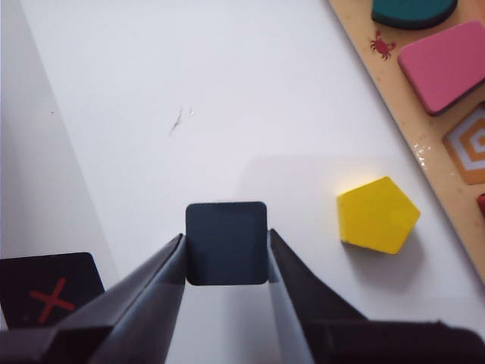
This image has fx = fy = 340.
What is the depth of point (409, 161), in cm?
16.6
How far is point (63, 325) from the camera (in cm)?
8.3
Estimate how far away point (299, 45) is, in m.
0.177
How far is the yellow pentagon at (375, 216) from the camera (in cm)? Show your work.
Physical size ≈ 3.3 cm
Endpoints: (367, 247), (386, 177)
Size in pixels = √((386 - 367)² + (247 - 177)²) = 73 px
Depth = focal length · physical size / size in pixels = 340 · 3.3 / 73 = 15.4 cm
